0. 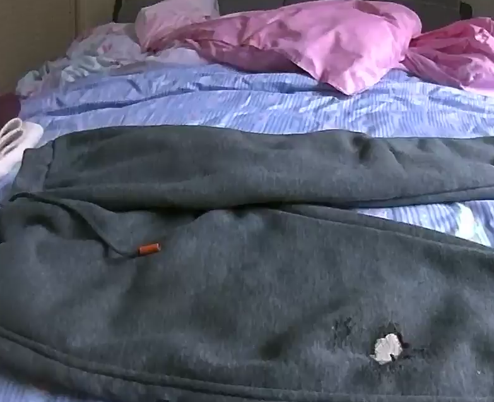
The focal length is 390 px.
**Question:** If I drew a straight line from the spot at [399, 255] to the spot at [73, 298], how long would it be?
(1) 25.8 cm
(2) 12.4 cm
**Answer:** (1) 25.8 cm

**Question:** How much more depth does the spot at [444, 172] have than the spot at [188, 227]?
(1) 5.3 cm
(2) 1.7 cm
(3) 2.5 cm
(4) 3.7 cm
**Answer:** (1) 5.3 cm

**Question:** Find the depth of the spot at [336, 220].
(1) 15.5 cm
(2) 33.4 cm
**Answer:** (2) 33.4 cm

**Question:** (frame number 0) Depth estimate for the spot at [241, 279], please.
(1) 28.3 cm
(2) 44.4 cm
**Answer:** (1) 28.3 cm

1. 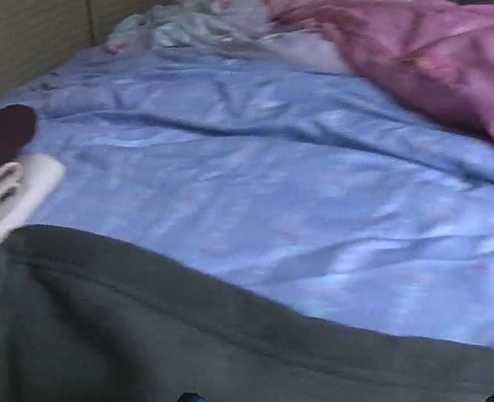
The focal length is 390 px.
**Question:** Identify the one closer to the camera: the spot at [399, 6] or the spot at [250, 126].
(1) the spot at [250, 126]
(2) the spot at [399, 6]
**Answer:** (1) the spot at [250, 126]

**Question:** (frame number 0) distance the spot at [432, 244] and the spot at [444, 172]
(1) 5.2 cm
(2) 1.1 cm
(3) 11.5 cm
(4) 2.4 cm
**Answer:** (3) 11.5 cm

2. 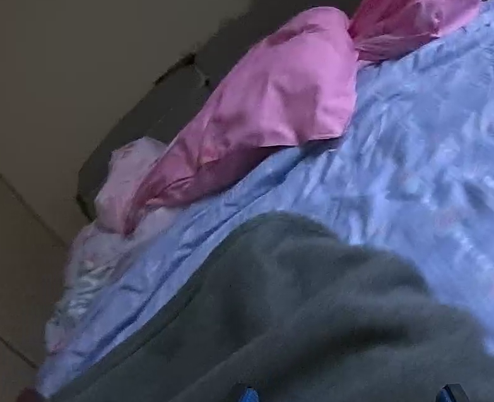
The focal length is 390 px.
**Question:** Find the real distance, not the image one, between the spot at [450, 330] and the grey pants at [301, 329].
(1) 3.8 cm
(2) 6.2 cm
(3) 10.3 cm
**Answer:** (2) 6.2 cm

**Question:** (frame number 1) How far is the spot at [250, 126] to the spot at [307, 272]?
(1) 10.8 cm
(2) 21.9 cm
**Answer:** (2) 21.9 cm

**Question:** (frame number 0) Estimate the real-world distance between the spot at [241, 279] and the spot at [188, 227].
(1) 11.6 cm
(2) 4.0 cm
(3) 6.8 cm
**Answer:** (3) 6.8 cm

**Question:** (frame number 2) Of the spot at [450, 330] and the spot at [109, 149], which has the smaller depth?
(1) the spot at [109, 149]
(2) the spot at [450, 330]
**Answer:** (2) the spot at [450, 330]

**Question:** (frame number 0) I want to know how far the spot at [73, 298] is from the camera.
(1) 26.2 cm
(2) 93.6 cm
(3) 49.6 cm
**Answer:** (1) 26.2 cm

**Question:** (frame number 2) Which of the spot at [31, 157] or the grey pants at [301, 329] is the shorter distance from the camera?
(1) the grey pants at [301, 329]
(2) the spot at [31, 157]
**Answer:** (1) the grey pants at [301, 329]

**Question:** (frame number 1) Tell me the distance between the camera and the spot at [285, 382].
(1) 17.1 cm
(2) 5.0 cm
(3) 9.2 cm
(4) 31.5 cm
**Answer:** (1) 17.1 cm

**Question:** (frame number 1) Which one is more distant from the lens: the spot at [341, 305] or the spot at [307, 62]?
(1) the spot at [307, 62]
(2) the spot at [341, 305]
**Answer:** (1) the spot at [307, 62]

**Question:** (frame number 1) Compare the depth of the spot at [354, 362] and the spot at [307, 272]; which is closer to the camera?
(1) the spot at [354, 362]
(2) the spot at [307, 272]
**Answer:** (1) the spot at [354, 362]

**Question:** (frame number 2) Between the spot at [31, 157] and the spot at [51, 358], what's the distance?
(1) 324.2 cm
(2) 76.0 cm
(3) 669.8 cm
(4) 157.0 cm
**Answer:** (4) 157.0 cm

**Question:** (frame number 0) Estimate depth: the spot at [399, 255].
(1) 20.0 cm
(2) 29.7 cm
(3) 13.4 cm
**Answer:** (2) 29.7 cm

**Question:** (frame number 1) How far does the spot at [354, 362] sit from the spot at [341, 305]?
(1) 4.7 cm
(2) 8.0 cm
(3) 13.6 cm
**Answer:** (2) 8.0 cm

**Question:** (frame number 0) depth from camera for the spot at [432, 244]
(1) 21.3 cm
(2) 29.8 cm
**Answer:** (2) 29.8 cm

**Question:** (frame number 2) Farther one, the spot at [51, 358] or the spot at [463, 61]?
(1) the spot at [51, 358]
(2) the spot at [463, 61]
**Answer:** (1) the spot at [51, 358]

